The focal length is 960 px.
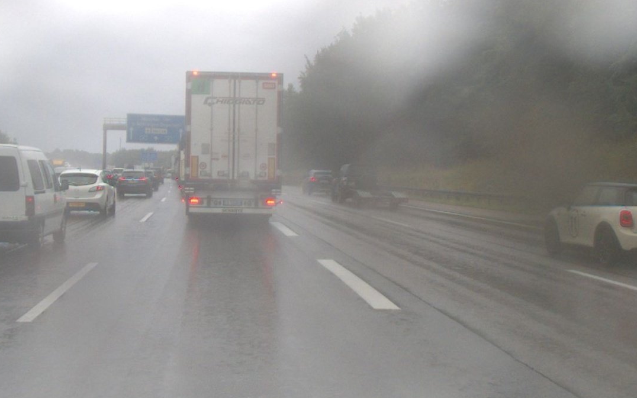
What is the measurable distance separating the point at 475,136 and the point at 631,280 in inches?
2628

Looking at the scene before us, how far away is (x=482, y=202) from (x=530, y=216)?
230 inches

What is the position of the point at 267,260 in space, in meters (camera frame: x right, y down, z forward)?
(-1.35, 1.55, 25.38)

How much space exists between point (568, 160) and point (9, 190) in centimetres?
3548

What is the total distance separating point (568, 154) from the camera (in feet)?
153

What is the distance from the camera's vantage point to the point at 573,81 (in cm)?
5223

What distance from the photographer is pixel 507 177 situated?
52954 mm

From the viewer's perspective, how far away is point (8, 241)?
16010 millimetres

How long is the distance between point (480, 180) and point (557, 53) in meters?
8.58

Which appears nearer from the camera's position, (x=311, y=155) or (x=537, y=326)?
(x=537, y=326)

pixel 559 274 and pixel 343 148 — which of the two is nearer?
pixel 559 274

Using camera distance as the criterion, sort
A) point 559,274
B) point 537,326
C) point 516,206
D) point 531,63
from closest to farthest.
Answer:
point 537,326 < point 559,274 < point 516,206 < point 531,63

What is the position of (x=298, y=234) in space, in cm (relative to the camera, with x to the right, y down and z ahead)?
(-48, 80, 2286)

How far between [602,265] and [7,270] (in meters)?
10.0

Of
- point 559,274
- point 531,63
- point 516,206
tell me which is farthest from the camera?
point 531,63

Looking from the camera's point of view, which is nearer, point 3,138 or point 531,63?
point 3,138

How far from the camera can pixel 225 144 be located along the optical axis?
990 inches

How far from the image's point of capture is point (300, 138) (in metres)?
25.3

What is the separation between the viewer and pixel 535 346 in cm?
864

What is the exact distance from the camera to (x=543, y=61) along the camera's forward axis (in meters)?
64.1

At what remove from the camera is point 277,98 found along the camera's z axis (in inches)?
1075

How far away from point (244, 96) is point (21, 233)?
10241 mm

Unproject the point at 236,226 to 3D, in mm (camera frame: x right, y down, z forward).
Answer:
(-2173, 690, 25218)
